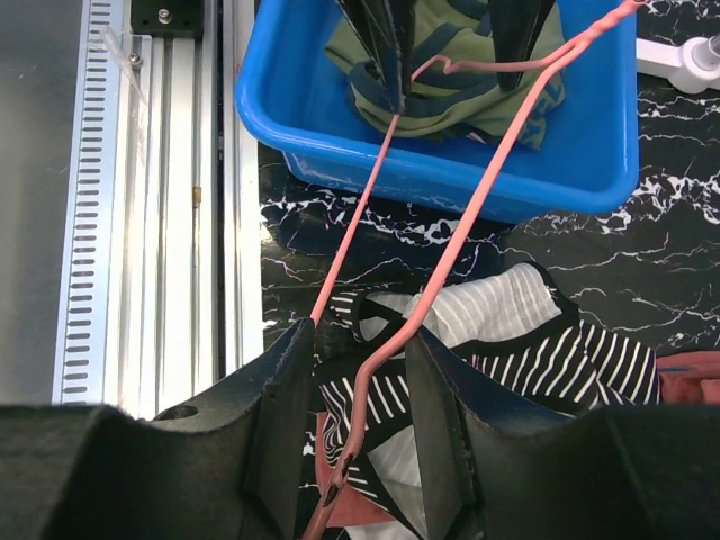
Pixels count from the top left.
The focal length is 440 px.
Forward gap along the gripper's pointing direction between gripper tips and the red garment located at <689, 374>?
(A) 8 cm
(B) 12 cm
A
Along the approach vector, what's the offset from the TCP to the blue bin located at <290, 98>?
(A) 29 cm
(B) 13 cm
A
Please say whether the blue bin located at <290, 98> lies to the right of the robot's hand.
(A) No
(B) Yes
A
How deep is the green garment located at <464, 101> relative to the fingertips, in the gripper's pointing direction?
(A) 48 cm
(B) 29 cm
B
